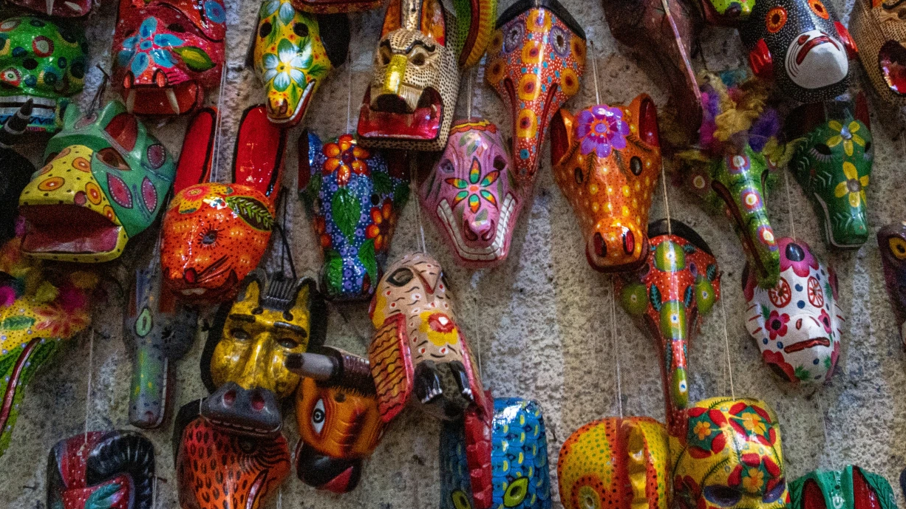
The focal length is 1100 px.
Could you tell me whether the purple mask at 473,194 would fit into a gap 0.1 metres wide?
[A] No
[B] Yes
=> B
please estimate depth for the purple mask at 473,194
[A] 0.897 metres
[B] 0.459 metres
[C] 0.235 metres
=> A
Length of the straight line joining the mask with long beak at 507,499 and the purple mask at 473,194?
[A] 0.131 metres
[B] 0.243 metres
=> B
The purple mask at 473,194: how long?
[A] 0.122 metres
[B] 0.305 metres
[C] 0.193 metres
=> A
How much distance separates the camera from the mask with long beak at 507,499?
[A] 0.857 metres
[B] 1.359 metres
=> A
